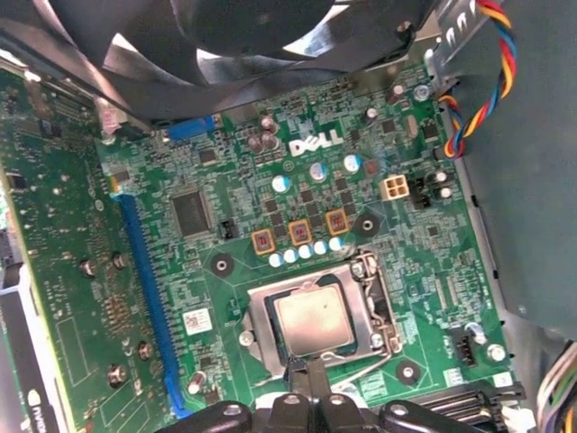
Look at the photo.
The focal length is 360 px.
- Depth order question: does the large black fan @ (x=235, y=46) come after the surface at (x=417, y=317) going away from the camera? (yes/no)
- No
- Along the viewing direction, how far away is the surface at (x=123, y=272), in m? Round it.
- Roughly 0.16 m
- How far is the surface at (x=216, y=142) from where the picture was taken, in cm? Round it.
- Roughly 18 cm
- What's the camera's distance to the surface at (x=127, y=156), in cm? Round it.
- Roughly 18 cm
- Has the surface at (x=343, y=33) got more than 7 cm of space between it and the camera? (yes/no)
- Yes
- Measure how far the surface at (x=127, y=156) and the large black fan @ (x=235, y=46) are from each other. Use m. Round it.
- Roughly 0.12 m
